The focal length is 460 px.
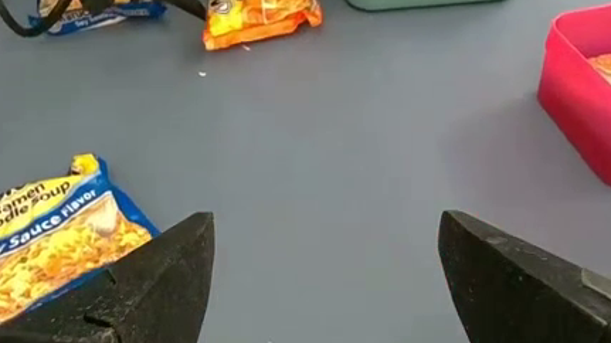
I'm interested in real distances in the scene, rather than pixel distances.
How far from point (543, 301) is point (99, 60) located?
1.505 feet

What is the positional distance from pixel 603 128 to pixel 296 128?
21.6 centimetres

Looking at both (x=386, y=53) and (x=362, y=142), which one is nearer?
(x=362, y=142)

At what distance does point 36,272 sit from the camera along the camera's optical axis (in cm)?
26.3

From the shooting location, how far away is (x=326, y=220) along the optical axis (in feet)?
1.06

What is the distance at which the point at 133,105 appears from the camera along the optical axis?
0.40 metres

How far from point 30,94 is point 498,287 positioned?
449mm

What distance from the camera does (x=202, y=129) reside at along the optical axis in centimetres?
38.1

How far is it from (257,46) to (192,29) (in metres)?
0.08

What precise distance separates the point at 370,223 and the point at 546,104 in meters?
0.18

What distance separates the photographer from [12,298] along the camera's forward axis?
0.840ft

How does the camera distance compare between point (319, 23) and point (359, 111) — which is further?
point (319, 23)

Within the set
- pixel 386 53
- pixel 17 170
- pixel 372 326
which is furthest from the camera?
pixel 386 53

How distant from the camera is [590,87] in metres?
0.31

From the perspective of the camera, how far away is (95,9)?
39.6 centimetres

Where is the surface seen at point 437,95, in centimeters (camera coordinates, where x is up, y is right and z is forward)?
(6.4, 11.1, 39.2)

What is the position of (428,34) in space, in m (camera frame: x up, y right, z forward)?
(0.131, 0.118, 0.444)

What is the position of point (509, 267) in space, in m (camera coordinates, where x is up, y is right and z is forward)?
(-0.016, 0.035, 0.080)

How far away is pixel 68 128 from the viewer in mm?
389

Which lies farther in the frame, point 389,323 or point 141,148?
point 141,148

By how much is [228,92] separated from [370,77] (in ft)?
0.41

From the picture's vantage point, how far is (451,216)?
10.5cm

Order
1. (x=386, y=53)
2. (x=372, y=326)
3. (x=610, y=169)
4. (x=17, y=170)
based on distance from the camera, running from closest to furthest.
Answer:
(x=372, y=326), (x=610, y=169), (x=17, y=170), (x=386, y=53)
